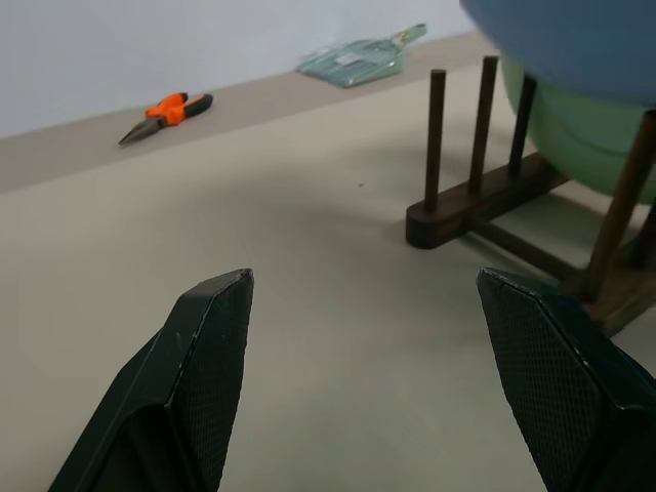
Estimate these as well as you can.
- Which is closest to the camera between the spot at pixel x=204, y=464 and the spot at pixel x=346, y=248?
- the spot at pixel x=204, y=464
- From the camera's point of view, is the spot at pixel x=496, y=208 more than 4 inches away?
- yes
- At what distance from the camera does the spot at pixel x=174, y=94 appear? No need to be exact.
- about 20 inches
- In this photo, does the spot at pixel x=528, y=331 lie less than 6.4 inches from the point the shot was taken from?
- yes
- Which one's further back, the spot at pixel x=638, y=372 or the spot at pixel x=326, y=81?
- the spot at pixel x=326, y=81
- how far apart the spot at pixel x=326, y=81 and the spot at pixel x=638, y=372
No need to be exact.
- about 23 inches
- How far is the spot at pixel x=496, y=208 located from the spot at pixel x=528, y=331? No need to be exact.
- about 8 inches
